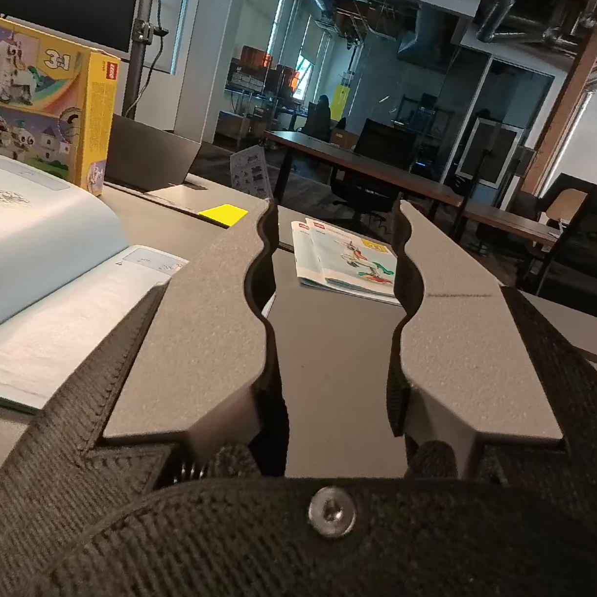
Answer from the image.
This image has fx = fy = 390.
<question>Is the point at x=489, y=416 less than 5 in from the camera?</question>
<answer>Yes</answer>
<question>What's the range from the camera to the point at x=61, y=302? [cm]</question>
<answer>I'd estimate 25.4 cm.</answer>
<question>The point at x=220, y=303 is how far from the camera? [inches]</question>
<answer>Approximately 3.6 in.</answer>
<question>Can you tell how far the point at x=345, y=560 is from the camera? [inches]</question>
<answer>2.0 in from the camera.</answer>
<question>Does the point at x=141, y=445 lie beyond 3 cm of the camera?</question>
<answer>Yes</answer>
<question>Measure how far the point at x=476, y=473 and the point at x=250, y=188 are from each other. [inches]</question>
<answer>My estimate is 99.6 in.</answer>
